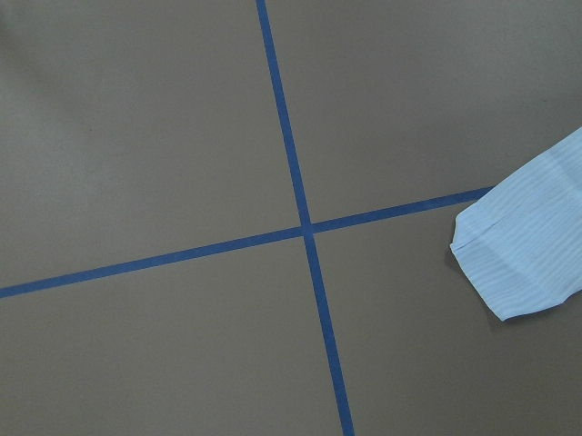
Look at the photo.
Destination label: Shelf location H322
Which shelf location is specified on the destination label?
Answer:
The specified shelf location is H322.
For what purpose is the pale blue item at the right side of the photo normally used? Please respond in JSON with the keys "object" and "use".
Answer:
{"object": "cloth", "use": "wiping or cleaning surfaces"}
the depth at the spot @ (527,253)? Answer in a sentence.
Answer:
The z-distance from the camera to the spot @ (527,253) is 386 mm.
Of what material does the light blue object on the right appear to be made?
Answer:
Woven or knitted fabric
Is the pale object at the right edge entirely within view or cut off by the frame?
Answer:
Cut off by the frame
